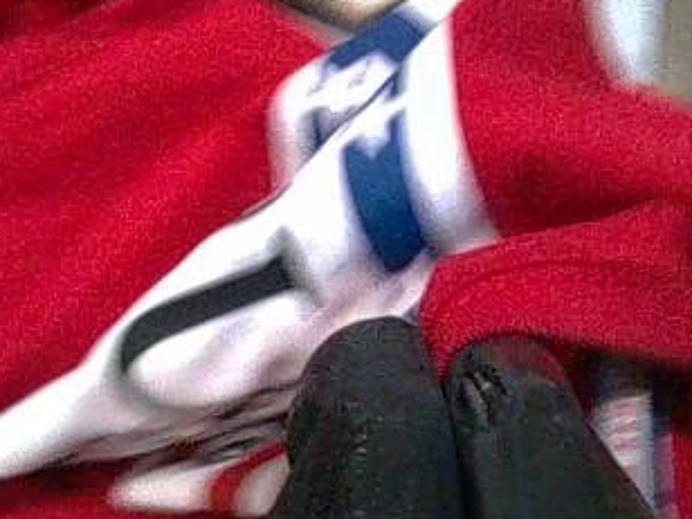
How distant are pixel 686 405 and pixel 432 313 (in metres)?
0.032

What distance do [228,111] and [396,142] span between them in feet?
0.216

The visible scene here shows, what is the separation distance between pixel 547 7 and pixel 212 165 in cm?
6.6

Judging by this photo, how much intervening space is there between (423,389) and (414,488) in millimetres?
13

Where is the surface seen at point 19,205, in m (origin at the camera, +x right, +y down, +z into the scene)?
(-0.064, -0.010, 0.178)

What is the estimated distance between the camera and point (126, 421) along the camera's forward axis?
147 millimetres

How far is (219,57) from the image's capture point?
0.177 meters

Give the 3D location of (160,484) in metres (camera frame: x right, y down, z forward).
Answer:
(-0.033, 0.040, 0.161)

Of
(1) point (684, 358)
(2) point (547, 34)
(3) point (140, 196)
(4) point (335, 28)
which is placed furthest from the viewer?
(4) point (335, 28)

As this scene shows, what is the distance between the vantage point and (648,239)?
94mm

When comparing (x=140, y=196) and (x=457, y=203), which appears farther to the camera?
(x=140, y=196)

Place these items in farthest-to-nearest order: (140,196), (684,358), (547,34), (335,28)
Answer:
(335,28) > (140,196) > (547,34) > (684,358)

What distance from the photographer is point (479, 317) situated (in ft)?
0.292

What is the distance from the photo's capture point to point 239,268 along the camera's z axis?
13.2cm

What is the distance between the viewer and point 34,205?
0.583 feet

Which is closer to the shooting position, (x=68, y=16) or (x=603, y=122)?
(x=603, y=122)

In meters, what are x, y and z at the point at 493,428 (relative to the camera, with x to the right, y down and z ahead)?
(0.011, 0.013, 0.070)

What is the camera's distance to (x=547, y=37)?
0.402 feet

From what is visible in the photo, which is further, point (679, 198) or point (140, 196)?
point (140, 196)

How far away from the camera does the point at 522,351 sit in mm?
80

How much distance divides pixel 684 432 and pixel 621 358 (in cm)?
1.6

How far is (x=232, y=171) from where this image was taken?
162mm
